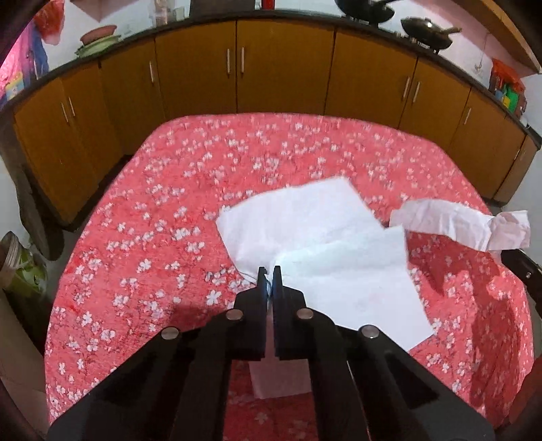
**Question:** Looking at this photo, what's the depth of the red flowered cloth at pixel (x=189, y=209), in millimeters? Answer in a sentence.
**Answer:** The range from the camera to the red flowered cloth at pixel (x=189, y=209) is 170mm.

**Question:** Give an estimate of the distance between the red flowered cloth at pixel (x=189, y=209) and the spot at pixel (x=324, y=245). (Unit: millimeters) Answer in a sentence.
**Answer:** As the crow flies, the red flowered cloth at pixel (x=189, y=209) to the spot at pixel (x=324, y=245) is 115mm.

**Question:** Determine whether the spot at pixel (x=305, y=219) or the spot at pixel (x=227, y=333) is closer to the camera. Answer in a sentence.
**Answer:** Between the spot at pixel (x=305, y=219) and the spot at pixel (x=227, y=333), the lens is nearest to the spot at pixel (x=227, y=333).

